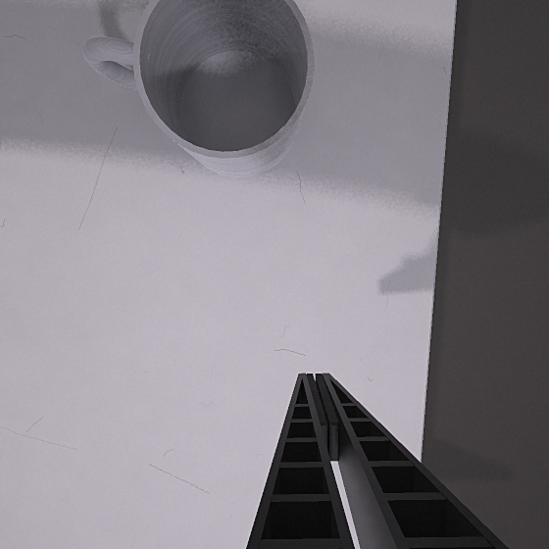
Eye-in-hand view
1. How far into the scene is pixel <490, 110>, counting from the camera (centimeters)? Return JSON.
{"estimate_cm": 85.5}
2. how far away is pixel <524, 509> from the camera in this shot
I need it in centimeters. Return JSON.
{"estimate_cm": 102.6}
3. What is the depth value of pixel <180, 479> (centimeters)? Return JSON.
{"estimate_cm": 27.3}
